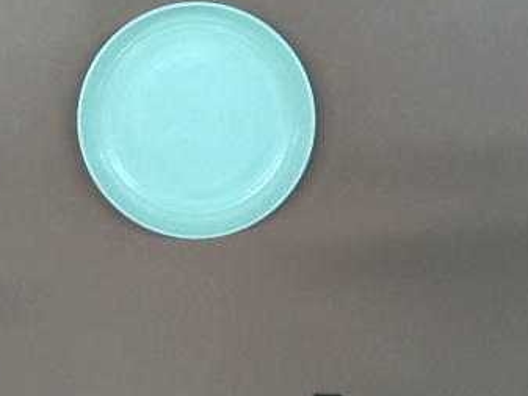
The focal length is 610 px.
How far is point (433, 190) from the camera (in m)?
0.533
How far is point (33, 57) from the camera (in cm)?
52.4
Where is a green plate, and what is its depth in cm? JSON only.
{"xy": [195, 118], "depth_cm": 52.5}
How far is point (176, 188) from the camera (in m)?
0.540
